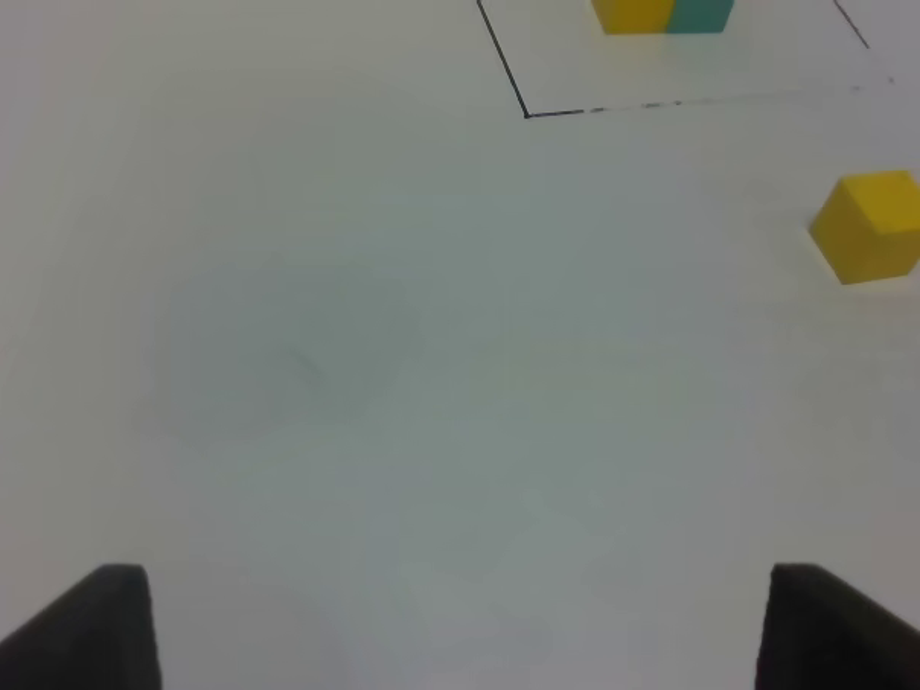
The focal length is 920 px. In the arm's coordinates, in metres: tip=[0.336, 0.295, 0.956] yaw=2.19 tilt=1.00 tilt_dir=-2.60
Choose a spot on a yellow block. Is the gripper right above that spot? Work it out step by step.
Yellow block: pixel (867, 227)
Spot straight below the gripper: below the image
Gap right in the image ≈ 0.223 m
Gap up in the image ≈ 0.256 m
Image right, in the arm's axes = (cos(yaw), sin(yaw)) = (cos(2.19), sin(2.19)) = (-0.580, 0.814)
Image up, in the arm's axes = (-sin(yaw), cos(yaw)) = (-0.814, -0.580)
Move = gap right × image right + gap up × image up = 0.223 × (-0.580, 0.814) + 0.256 × (-0.814, -0.580) = (-0.338, 0.033) m
Goal = tip + move = (0.336, 0.295) + (-0.338, 0.033) = (-0.002, 0.328) m
Distance to move = √((-0.338)² + 0.033²) = 0.340 m
Lined up (within 0.02 m)? 0.340 ≥ 0.02, so no
